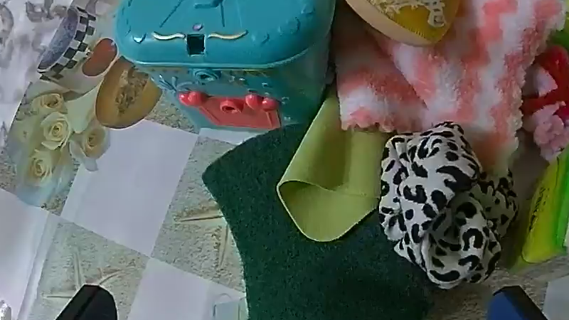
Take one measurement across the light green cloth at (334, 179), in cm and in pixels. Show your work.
Real size ~ 4.1 cm
Endpoints: (303, 235), (363, 131)
Size in pixels = sqrt((363 - 303)**2 + (235 - 131)**2) = 120 px
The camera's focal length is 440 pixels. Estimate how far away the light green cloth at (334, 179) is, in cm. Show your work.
Distance from the camera = focal length * real size / size in pixels = 440 * 4.1 / 120 = 15.0 cm
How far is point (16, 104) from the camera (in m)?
0.220
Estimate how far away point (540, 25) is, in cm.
13.2
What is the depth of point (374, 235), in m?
0.144
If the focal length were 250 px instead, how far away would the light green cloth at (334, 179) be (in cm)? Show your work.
Distance from the camera = focal length * real size / size in pixels = 250 * 4.1 / 120 = 8.5 cm
